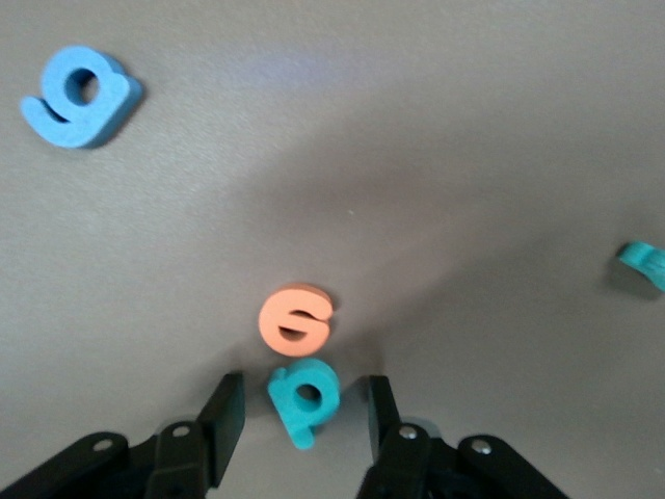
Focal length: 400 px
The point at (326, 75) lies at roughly 13.5 cm from the camera.
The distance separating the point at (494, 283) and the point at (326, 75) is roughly 9.6 cm.
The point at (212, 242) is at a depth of 14.6 cm.
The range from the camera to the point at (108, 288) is 14.9 cm.
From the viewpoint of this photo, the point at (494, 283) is 15.1 cm away.
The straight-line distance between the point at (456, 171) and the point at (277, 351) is 9.4 cm.
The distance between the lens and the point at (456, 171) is 14.3 cm.
